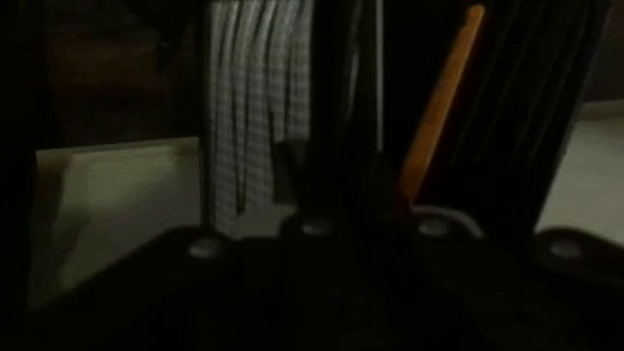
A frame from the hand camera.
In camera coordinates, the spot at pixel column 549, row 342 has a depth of 0.100 metres.
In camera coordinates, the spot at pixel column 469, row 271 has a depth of 0.116 metres.
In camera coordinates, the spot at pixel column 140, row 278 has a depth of 0.110 metres.
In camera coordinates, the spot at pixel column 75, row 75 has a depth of 0.410 metres.
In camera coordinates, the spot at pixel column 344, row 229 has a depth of 0.132 metres.
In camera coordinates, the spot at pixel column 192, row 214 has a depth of 0.430 metres.
